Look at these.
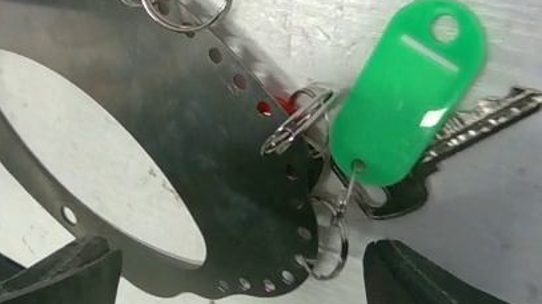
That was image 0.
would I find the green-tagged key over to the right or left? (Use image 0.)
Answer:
right
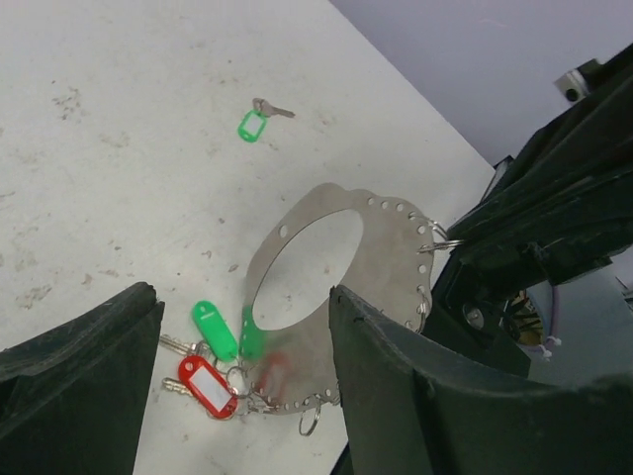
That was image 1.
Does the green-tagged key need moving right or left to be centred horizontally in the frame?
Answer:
right
